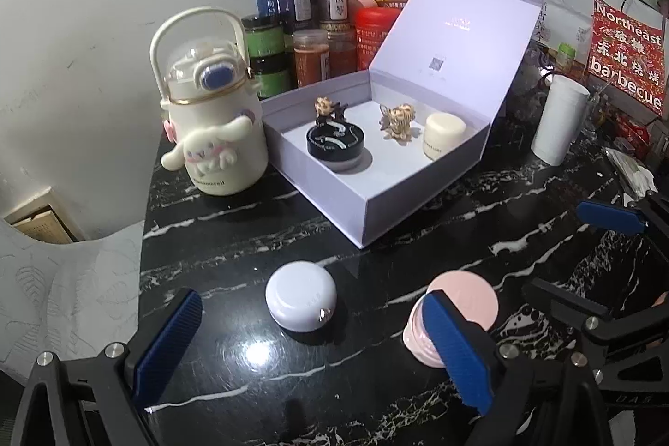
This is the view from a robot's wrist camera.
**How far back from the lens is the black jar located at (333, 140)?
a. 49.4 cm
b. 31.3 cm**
b

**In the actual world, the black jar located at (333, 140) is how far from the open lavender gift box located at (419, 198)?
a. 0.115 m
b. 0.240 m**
a

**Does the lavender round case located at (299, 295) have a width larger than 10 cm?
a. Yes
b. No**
b

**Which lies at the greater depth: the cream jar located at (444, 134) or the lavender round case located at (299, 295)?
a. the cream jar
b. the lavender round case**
a

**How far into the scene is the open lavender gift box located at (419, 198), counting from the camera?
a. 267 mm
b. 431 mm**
a

